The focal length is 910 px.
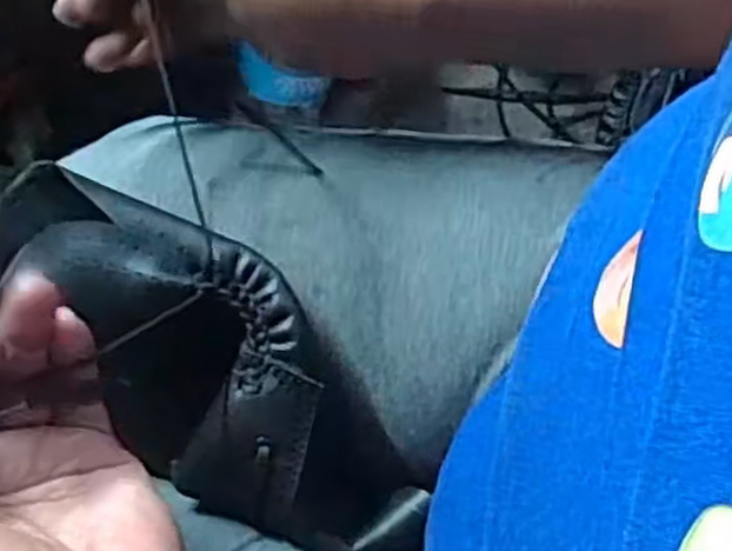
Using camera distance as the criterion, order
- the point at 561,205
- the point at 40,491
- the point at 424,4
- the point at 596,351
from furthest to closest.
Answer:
the point at 561,205 > the point at 424,4 > the point at 40,491 > the point at 596,351

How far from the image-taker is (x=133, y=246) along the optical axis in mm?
318

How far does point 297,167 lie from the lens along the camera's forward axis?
361 mm

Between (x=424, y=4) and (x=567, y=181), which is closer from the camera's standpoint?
(x=424, y=4)

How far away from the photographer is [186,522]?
0.339 metres

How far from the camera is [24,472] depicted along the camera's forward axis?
26.7cm

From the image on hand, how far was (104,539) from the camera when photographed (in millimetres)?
249

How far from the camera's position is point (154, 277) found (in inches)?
12.46

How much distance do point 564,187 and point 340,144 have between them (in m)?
0.094

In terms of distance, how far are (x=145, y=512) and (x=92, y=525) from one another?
1.5 centimetres

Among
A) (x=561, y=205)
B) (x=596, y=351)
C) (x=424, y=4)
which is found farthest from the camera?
(x=561, y=205)

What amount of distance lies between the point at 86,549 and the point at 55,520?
0.051 feet

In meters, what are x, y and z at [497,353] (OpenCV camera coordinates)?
(0.049, 0.029, 0.340)

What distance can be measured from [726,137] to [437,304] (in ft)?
0.547

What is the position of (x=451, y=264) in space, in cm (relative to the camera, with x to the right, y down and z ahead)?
(3.2, -0.4, 34.1)

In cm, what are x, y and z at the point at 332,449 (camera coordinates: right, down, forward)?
(-1.4, 7.3, 38.0)

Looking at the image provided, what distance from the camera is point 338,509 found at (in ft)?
1.224

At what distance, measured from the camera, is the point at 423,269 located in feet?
1.119

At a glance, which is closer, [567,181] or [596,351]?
[596,351]

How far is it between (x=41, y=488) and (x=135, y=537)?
0.037 m

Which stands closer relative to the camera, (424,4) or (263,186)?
(424,4)

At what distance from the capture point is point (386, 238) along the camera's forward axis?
345 millimetres

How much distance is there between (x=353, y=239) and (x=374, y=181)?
0.028 m
